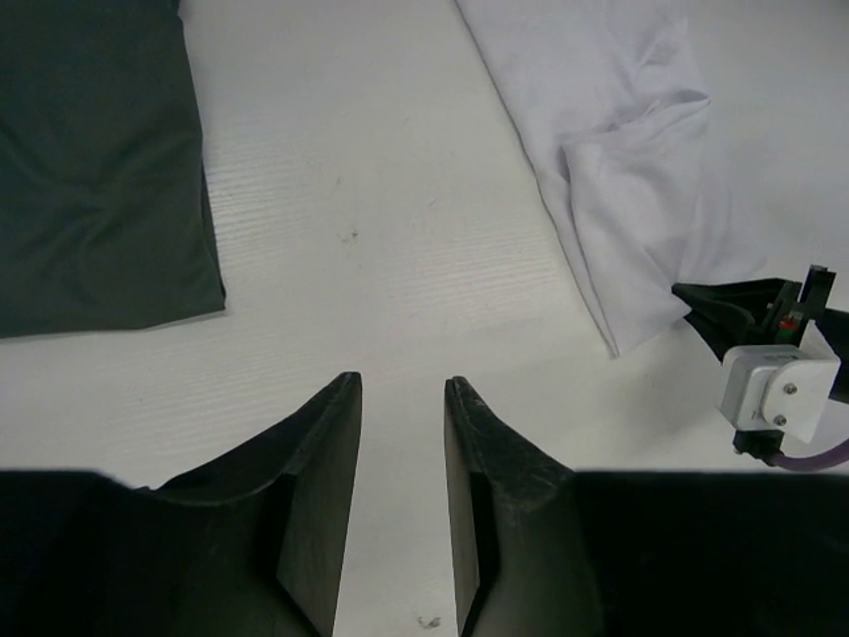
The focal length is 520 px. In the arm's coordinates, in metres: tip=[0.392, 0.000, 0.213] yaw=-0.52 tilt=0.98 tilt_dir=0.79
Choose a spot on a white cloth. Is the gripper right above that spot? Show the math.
White cloth: pixel (597, 78)
Spot straight below the gripper: (303, 368)
Gap right in the picture ≈ 0.222 m
Gap up in the picture ≈ 0.226 m
Picture right, in the arm's axes = (cos(yaw), sin(yaw)) = (cos(-0.52), sin(-0.52)) = (0.868, -0.497)
Picture up, in the arm's axes = (-sin(yaw), cos(yaw)) = (0.497, 0.868)
Move = gap right · picture right + gap up · picture up = 0.222 · (0.868, -0.497) + 0.226 · (0.497, 0.868) = (0.305, 0.086) m
Target = tip + move = (0.392, 0.000) + (0.305, 0.086) = (0.697, 0.086) m
Length of the move = √(0.305² + 0.086²) = 0.317 m
Lined up (within 0.02 m)? 0.317 ≥ 0.02, so no
